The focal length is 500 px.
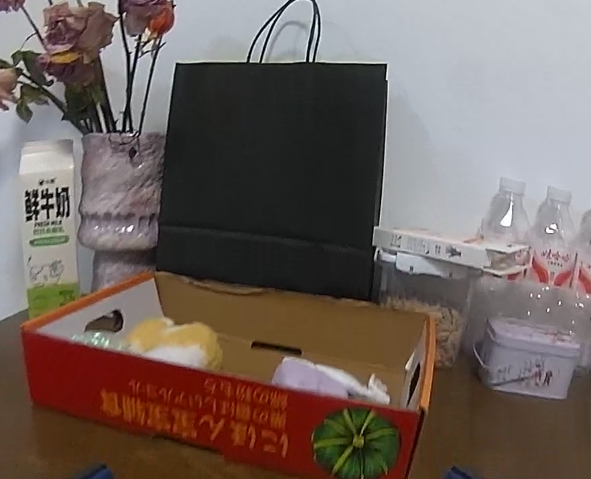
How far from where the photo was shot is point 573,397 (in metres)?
0.49

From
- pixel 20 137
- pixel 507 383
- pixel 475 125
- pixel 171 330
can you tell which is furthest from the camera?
pixel 20 137

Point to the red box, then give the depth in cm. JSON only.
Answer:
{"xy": [226, 411], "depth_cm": 32.5}

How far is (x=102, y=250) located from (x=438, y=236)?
40.7cm

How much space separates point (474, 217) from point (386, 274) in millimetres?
162

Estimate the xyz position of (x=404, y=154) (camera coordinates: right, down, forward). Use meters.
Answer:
(0.137, -0.111, 0.624)

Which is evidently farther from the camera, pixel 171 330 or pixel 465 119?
pixel 465 119

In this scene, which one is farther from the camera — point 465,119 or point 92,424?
point 465,119

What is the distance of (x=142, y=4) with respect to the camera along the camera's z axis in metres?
0.47

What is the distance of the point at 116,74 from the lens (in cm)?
65.2

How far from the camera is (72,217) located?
0.59m

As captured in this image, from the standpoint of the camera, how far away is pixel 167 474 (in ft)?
1.01

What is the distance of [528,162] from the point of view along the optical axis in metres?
0.59

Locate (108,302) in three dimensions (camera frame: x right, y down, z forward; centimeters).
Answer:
(-19.3, 6.0, 49.3)

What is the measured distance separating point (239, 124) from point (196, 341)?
0.847ft

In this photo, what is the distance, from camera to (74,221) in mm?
591

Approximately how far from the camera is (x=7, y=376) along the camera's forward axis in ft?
1.41

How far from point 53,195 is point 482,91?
1.789 ft
